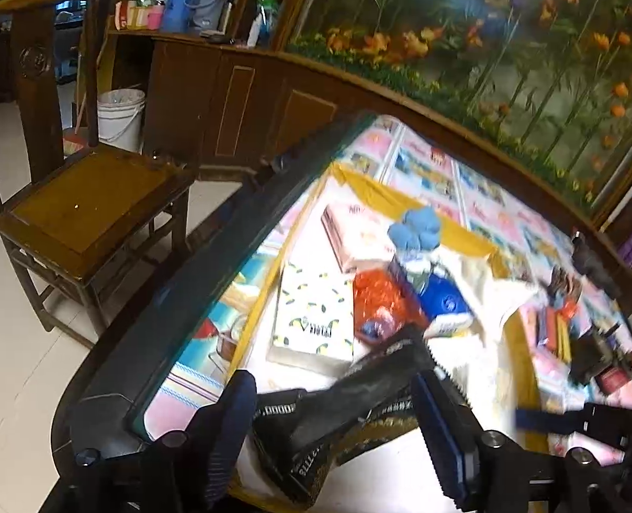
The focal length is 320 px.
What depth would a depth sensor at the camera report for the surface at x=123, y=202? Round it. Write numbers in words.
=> Sixty-two centimetres.
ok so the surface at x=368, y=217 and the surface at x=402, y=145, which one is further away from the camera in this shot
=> The surface at x=402, y=145.
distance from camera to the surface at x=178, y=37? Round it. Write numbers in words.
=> One hundred twelve centimetres.
